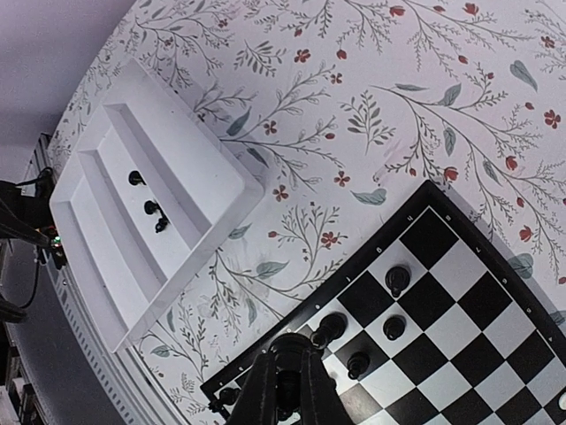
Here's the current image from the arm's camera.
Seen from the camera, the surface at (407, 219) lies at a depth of 20 centimeters.
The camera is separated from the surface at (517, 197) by 18 centimeters.
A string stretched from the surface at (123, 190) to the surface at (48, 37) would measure 36 centimeters.
